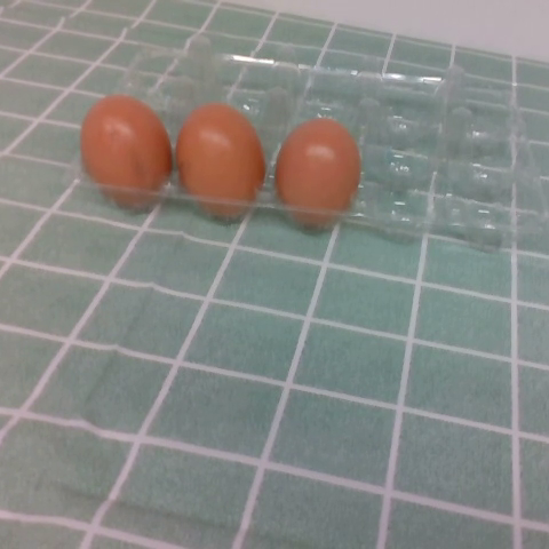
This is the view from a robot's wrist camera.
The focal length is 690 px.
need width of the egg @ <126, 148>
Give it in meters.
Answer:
0.040 m
